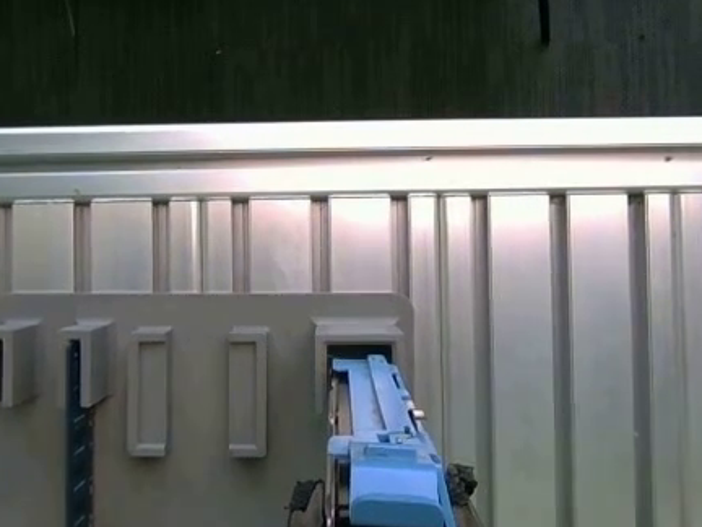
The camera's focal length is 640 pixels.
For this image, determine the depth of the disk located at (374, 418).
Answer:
approximately 18.5 cm
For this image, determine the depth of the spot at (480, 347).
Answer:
approximately 32.2 cm
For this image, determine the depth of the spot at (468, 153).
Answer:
approximately 32.1 cm
